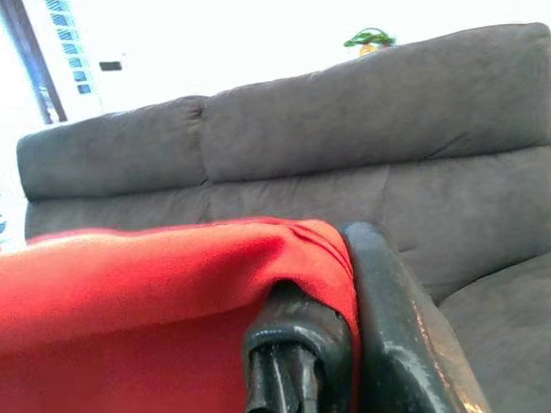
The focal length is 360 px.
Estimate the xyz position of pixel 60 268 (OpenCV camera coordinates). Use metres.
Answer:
(-0.045, 0.013, 0.074)

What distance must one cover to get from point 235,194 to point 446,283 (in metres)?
0.455

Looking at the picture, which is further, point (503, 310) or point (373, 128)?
point (373, 128)

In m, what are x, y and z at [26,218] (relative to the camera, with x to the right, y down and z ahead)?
(-0.695, 0.035, 0.994)

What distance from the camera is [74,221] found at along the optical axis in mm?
939

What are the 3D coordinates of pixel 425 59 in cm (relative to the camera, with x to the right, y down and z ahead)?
(25.3, -24.9, 60.6)

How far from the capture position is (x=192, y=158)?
2.709 feet

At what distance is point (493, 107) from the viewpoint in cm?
58.5

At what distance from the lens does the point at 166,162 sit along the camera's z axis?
837mm

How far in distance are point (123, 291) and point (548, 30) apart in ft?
2.479

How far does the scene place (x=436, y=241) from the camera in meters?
0.625

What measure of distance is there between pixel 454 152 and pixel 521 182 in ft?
0.374

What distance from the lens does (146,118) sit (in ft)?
2.759

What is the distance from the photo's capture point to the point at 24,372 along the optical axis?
0.289 feet

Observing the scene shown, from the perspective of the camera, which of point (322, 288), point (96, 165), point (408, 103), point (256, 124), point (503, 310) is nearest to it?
point (322, 288)

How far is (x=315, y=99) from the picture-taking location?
67.1 cm

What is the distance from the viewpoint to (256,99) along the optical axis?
2.393ft

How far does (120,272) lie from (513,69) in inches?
27.13

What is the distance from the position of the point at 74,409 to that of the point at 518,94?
69.7cm

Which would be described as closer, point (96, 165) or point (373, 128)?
point (373, 128)

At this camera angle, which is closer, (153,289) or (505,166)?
(153,289)

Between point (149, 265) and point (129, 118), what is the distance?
0.879 metres

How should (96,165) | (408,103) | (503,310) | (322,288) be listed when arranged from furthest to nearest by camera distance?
1. (96,165)
2. (408,103)
3. (503,310)
4. (322,288)
